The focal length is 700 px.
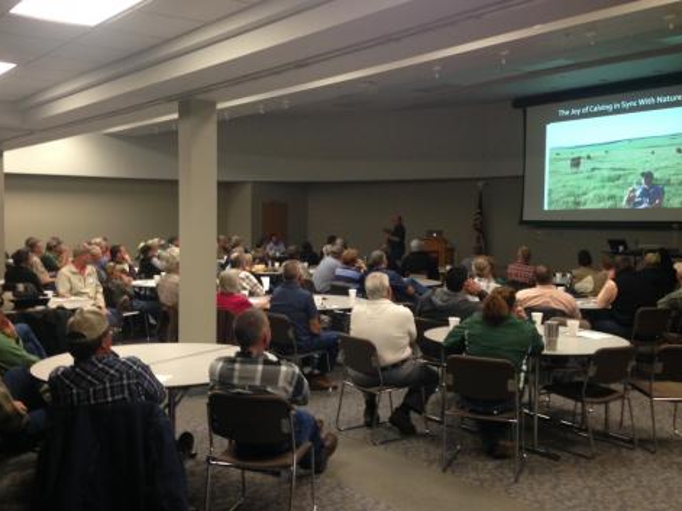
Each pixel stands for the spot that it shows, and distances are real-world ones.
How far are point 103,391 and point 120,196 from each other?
14.2 meters

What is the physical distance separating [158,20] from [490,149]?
432 inches

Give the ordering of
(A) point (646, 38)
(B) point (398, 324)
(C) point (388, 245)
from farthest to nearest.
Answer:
(C) point (388, 245)
(A) point (646, 38)
(B) point (398, 324)

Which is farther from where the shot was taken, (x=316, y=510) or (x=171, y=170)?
(x=171, y=170)

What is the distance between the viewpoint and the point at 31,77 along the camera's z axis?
7360mm

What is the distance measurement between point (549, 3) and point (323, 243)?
46.4 feet

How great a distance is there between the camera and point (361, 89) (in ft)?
30.7

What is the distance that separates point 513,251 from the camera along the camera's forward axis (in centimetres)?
1514

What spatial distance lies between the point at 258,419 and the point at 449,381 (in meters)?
1.55

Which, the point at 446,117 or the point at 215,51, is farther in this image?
the point at 446,117

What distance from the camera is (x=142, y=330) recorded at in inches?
364

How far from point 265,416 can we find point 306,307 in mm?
2829

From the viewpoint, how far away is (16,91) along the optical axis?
8.26 m

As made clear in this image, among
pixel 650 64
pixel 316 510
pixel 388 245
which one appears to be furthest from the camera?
pixel 388 245

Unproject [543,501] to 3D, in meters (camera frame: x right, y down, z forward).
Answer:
(1.16, 1.41, 4.08)

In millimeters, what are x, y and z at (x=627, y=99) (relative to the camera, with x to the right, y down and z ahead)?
(4807, -2625, 12005)

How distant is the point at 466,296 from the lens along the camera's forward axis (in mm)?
6164

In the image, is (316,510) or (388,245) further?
(388,245)

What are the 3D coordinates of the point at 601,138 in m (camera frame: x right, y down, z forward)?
(4.51, -2.03, 12.37)

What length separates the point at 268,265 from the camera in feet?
39.2

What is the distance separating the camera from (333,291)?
27.8ft

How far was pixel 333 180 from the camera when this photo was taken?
54.7 ft

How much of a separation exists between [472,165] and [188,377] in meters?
12.5
